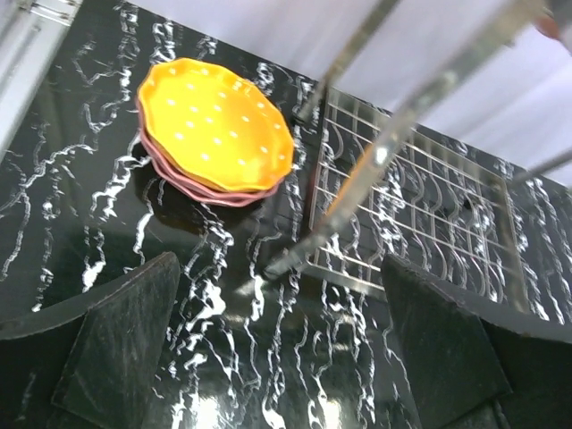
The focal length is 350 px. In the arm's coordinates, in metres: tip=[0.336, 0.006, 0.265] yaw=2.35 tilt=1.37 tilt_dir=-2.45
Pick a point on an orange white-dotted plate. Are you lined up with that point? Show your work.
Orange white-dotted plate: at (213, 122)
Spot straight below the gripper: (180, 342)
Offset right in the picture ≈ -0.006 m, after correcting for the viewing angle (in raw pixels, the point is right of the landing spot)
Offset up in the picture ≈ 0.248 m
Picture right, in the arm's axes = (cos(yaw), sin(yaw)) = (cos(2.35), sin(2.35)) = (-0.703, 0.711)
Picture up, in the arm's axes = (-sin(yaw), cos(yaw)) = (-0.711, -0.703)
Move = offset right * picture right + offset up * picture up = -0.006 * (-0.703, 0.711) + 0.248 * (-0.711, -0.703) = (-0.172, -0.179) m
Target = tip + move = (0.336, 0.006) + (-0.172, -0.179) = (0.164, -0.173) m
Distance to move = sqrt((-0.172)^2 + (-0.179)^2) = 0.248 m
Lined up (within 0.02 m)? 0.248 >= 0.02, so no
